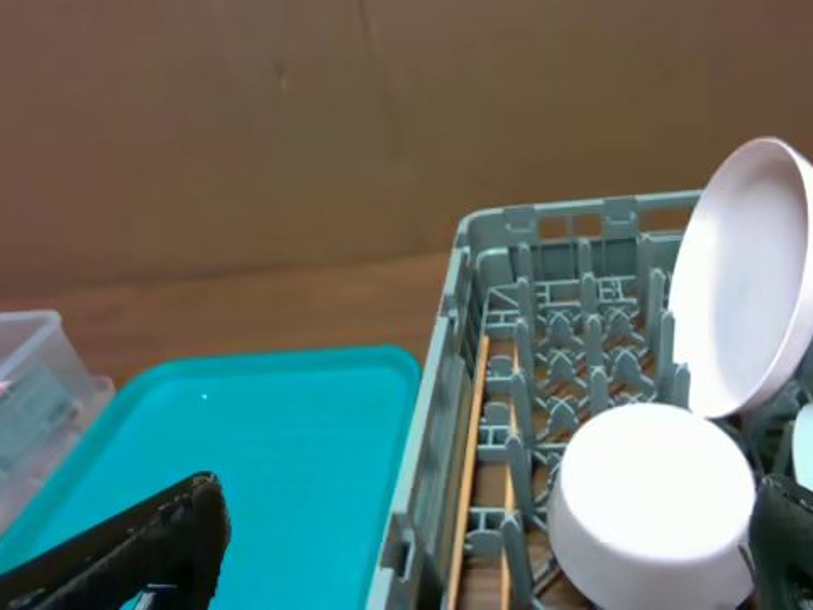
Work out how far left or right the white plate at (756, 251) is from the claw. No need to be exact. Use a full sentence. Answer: To line the gripper up with the white plate at (756, 251), it needs to move 18 centimeters to the right.
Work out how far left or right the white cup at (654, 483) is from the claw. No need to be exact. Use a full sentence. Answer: To line the gripper up with the white cup at (654, 483), it needs to move 8 centimeters to the right.
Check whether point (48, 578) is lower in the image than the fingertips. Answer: Yes.
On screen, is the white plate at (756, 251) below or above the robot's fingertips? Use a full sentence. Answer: The white plate at (756, 251) appears above the robot's fingertips in the 2D image.
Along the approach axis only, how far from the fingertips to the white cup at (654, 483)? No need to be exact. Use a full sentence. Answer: The forward offset of the white cup at (654, 483) from the gripper's fingertips along the gripper's pointing direction is 15 centimeters.
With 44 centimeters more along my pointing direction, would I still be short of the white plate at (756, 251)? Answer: no
